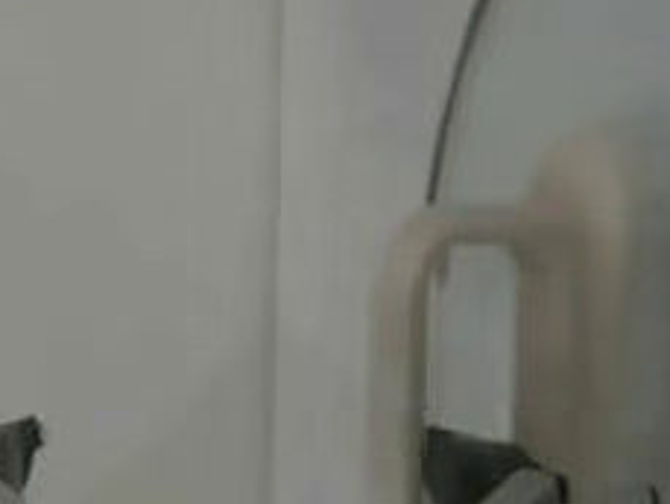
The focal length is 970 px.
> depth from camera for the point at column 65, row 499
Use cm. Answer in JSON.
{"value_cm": 58.8}
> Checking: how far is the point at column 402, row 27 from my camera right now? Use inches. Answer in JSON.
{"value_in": 14.8}
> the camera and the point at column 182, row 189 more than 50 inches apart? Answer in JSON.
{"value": false}
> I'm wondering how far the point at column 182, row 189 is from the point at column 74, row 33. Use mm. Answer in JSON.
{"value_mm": 114}
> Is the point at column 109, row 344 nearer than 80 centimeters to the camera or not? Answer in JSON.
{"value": true}
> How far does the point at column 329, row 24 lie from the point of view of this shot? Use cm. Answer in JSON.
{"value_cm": 46.8}
